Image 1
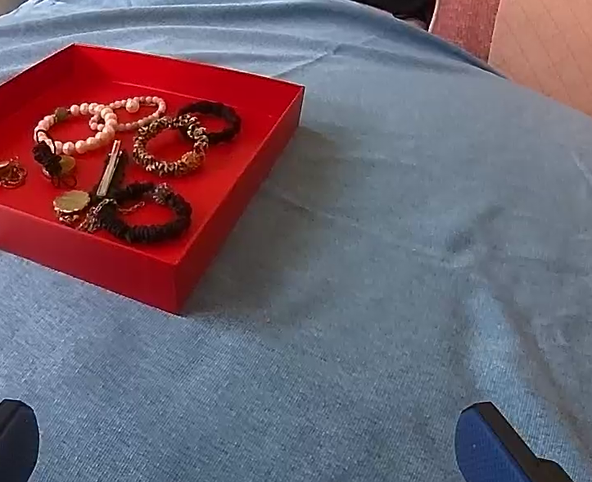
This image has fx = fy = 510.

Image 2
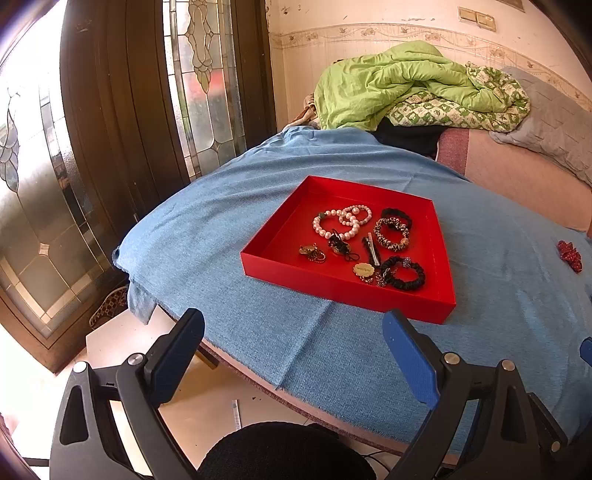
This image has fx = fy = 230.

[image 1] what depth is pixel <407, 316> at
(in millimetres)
The camera's distance to pixel <407, 316> comes out to 274 mm.

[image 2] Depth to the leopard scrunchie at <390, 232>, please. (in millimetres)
The camera's distance to the leopard scrunchie at <390, 232> comes out to 322 mm.

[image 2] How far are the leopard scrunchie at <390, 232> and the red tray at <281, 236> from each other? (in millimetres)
The vector from the leopard scrunchie at <390, 232> to the red tray at <281, 236> has a length of 163 mm.

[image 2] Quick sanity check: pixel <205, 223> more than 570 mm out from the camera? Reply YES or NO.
NO.

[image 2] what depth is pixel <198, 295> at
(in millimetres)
Along the camera's viewing axis, pixel <198, 295> is 264 mm out.

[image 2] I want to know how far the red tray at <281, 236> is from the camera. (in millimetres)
The estimated depth of the red tray at <281, 236> from the camera is 322 mm.

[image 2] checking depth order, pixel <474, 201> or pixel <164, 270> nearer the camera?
Between pixel <164, 270> and pixel <474, 201>, the nearer to the camera turns out to be pixel <164, 270>.

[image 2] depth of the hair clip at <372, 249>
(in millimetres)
The distance between the lens and the hair clip at <372, 249> is 286 mm.

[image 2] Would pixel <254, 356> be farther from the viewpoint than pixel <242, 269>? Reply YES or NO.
NO.

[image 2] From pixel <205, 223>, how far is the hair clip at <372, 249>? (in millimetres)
The Euclidean distance from pixel <205, 223> to the hair clip at <372, 249> measures 267 mm.

